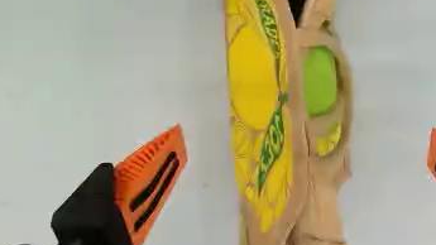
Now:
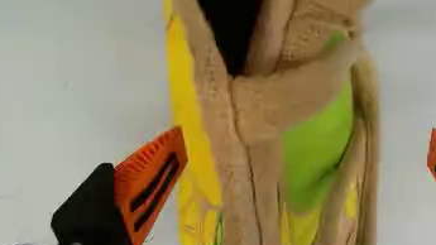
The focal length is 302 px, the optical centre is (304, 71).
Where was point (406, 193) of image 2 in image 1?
[377, 153]
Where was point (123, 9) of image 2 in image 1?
[202, 33]
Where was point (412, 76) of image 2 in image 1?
[376, 75]
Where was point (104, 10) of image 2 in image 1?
[191, 34]
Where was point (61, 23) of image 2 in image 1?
[164, 41]
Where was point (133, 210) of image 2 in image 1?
on the gripper
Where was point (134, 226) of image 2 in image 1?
on the gripper
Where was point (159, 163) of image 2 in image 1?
on the gripper
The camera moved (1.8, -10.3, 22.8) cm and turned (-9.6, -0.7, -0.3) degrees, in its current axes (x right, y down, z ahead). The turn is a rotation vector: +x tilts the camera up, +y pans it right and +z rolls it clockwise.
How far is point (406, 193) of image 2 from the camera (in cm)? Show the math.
In image 1: (377, 153)
Lens distortion: small
Corrected for the turn = (377, 153) rotated by (9.6, 0.7, 0.3) degrees = (378, 101)
Parallax in y = 101 − 193 = -92 px
Pixels from centre = 101 − 71 = 30 px
Depth = (focal length × move down − pixels from centre × move ahead) ÷ parallax = (302 × (-10.3) − 30 × 22.8) ÷ (-92) = (-3110.6 − 684) ÷ (-92) = -3794.6 ÷ (-92) = 41.2 cm
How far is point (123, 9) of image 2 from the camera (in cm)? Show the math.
In image 1: (202, 33)
Lens distortion: small
Corrected for the turn = (202, 33) rotated by (9.6, 0.7, 0.3) degrees = (203, -20)
Parallax in x = 203 − 123 = 80 px
Pixels from centre = 203 − 304 = -101 px
Depth = (focal length × move right − pixels from centre × move ahead) ÷ parallax = (302 × 1.8 − (-101) × 22.8) ÷ 80 = (543.6 − (-2302.8)) ÷ 80 = 2846.4 ÷ 80 = 35.6 cm
